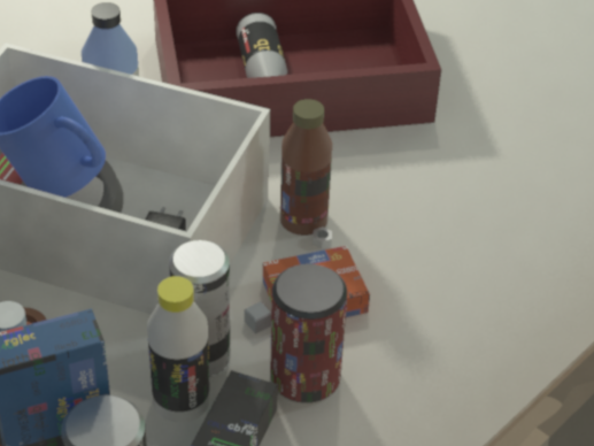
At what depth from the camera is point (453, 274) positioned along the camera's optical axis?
1.35 metres

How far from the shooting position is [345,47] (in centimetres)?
161.8

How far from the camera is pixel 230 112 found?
4.437ft

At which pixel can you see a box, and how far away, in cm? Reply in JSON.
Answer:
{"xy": [43, 393], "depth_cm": 105.0}

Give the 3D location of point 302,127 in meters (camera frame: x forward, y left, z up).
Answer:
(1.297, -0.006, 0.093)

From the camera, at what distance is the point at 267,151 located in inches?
53.93

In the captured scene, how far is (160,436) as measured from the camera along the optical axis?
1187 millimetres

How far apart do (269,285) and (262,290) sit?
0.02 metres

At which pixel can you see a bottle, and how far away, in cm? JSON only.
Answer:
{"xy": [260, 47], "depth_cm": 153.5}

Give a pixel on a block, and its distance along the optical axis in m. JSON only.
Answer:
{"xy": [257, 317], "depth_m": 1.268}

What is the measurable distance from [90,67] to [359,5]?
38.9 centimetres

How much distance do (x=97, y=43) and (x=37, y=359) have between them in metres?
0.46

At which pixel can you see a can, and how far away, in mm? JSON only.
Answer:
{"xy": [307, 332], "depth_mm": 1149}

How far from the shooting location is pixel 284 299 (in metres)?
1.15

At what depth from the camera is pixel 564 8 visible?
1.70 meters

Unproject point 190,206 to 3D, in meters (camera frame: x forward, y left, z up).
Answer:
(1.405, 0.113, 0.018)

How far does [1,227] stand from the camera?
1288mm
